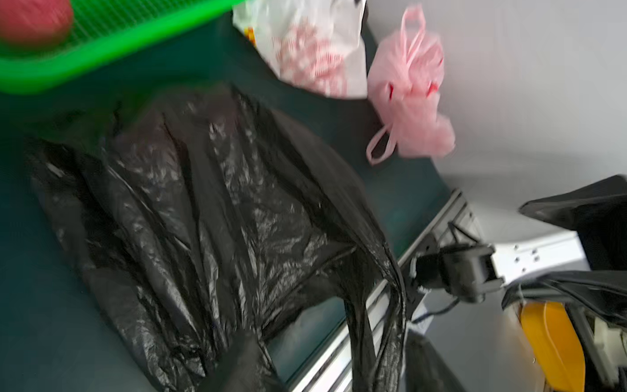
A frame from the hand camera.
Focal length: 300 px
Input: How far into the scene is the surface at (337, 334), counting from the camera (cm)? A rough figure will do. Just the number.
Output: 45
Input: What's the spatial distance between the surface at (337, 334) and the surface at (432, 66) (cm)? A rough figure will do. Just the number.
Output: 47
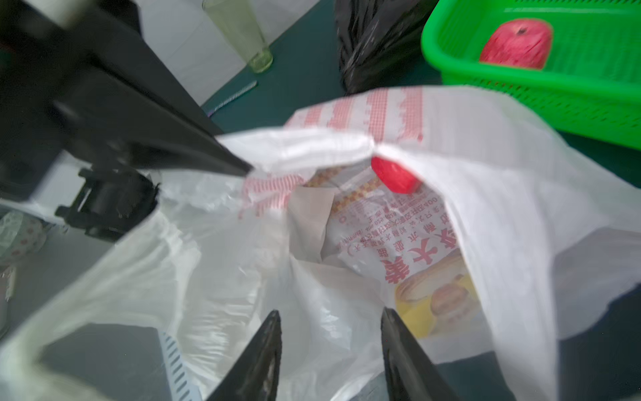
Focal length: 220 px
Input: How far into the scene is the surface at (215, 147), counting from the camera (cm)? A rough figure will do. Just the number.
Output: 12
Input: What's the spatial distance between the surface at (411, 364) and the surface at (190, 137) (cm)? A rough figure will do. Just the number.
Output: 12
